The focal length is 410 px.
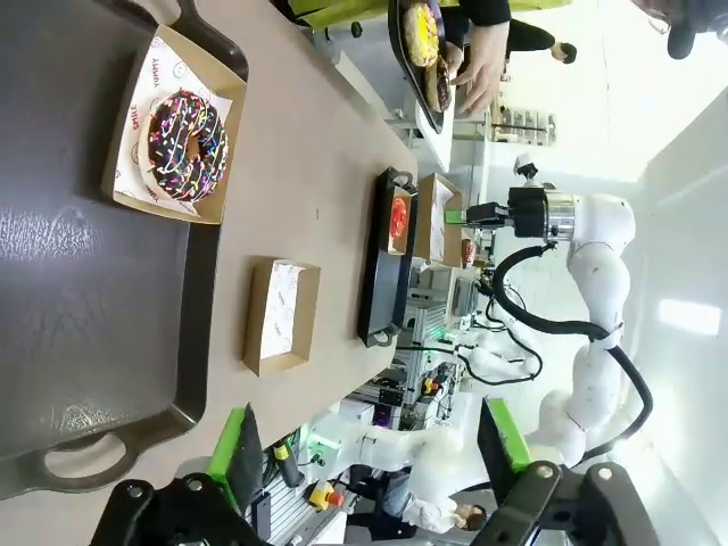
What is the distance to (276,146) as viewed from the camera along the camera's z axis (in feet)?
1.62

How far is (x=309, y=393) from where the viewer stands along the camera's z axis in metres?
0.68

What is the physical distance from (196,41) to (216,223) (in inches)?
6.97

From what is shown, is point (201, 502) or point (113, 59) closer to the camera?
point (201, 502)

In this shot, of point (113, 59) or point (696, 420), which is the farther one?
point (696, 420)

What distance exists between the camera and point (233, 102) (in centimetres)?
36.6

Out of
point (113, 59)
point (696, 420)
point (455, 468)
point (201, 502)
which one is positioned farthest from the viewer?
point (696, 420)

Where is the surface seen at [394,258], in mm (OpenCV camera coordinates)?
(76, -49, 1000)

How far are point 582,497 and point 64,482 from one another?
0.34 m

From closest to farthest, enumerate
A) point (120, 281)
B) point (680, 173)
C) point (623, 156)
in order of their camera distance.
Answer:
point (120, 281) < point (680, 173) < point (623, 156)

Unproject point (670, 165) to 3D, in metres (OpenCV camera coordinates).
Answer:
(2.827, -1.041, 2.938)

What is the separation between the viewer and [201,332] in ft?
1.25

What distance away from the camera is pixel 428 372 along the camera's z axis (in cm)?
251.7

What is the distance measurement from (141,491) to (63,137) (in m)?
0.27

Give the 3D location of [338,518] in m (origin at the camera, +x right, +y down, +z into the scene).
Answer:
(-0.081, 0.786, 1.195)

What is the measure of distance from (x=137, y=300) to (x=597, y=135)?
4.46 meters

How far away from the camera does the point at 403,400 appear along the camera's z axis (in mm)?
2449

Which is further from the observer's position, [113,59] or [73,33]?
[113,59]

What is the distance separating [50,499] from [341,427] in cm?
86.3

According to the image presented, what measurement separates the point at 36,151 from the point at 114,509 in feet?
0.84

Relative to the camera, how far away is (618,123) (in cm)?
345.2

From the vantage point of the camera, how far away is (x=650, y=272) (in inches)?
127.02

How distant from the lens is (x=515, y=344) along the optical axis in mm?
2646
